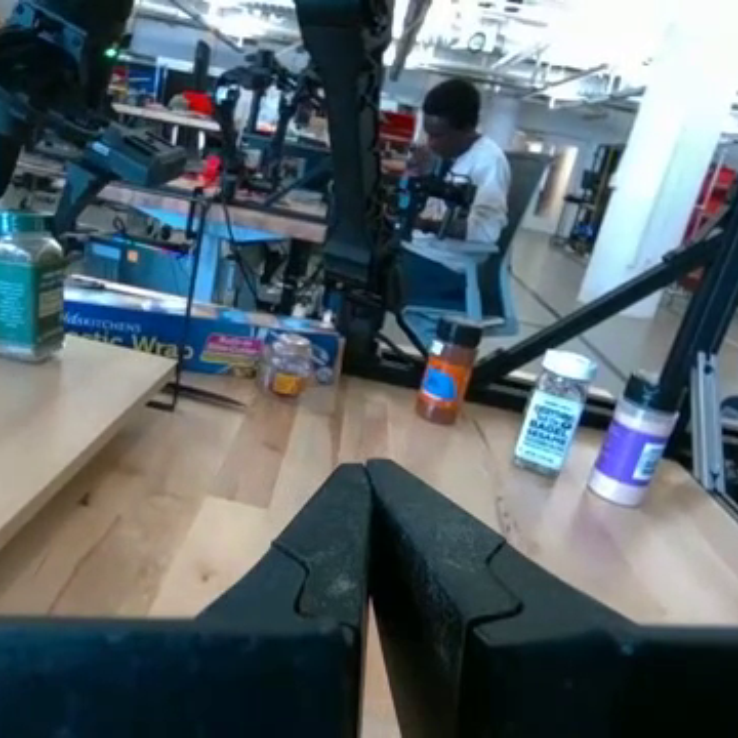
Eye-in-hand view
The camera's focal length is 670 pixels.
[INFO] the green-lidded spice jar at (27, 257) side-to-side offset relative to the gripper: left 20.2 centimeters
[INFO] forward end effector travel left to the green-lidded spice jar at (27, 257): 37.0 centimeters
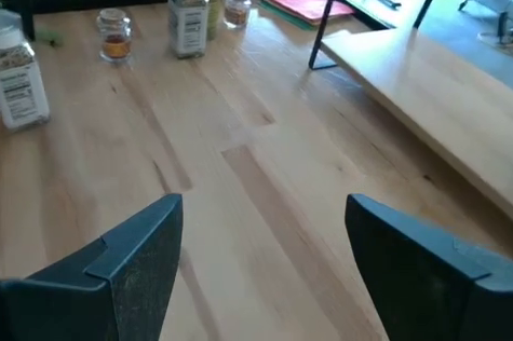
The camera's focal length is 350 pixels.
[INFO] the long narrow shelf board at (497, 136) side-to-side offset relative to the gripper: right 28.2 centimeters
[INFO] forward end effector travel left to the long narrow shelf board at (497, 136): 27.0 centimeters
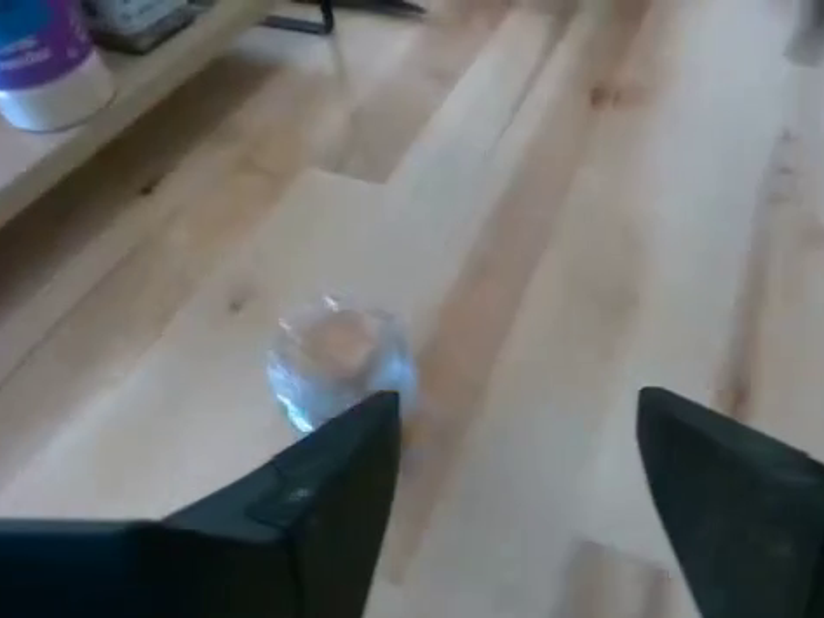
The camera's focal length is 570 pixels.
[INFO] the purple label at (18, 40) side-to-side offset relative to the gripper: left 17.9 centimeters
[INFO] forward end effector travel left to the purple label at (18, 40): 13.8 centimeters
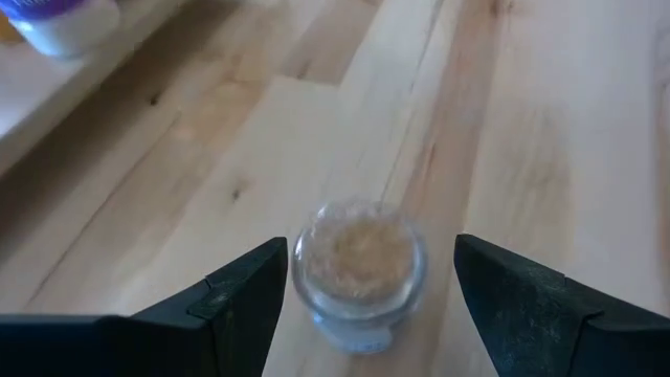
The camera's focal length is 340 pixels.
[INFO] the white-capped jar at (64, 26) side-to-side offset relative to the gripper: left 14.3 centimeters
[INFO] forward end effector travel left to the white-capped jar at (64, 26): 8.4 centimeters
